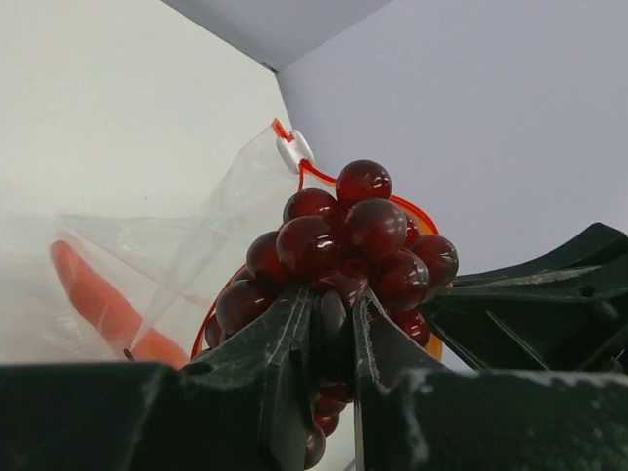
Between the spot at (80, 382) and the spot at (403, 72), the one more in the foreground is the spot at (80, 382).
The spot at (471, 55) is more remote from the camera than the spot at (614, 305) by 21.5in.
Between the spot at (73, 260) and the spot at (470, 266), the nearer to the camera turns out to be the spot at (73, 260).
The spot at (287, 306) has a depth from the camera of 4.5in.
